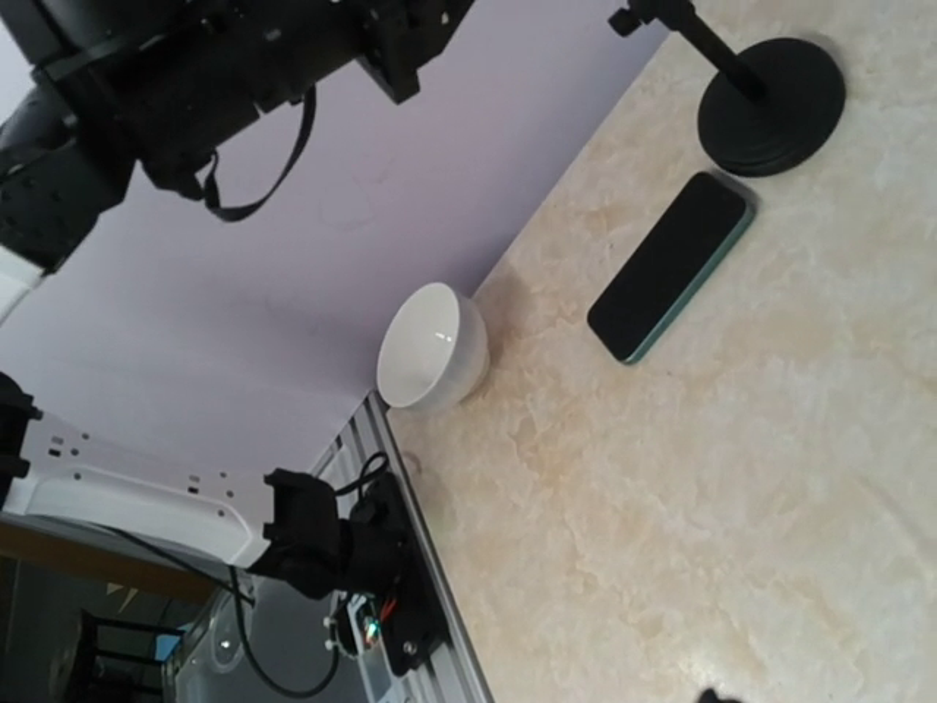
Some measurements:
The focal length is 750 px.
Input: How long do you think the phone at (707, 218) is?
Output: Roughly 145 mm.
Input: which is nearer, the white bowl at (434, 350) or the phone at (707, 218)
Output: I'd say the phone.
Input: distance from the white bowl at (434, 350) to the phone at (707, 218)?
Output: The distance is about 286 mm.
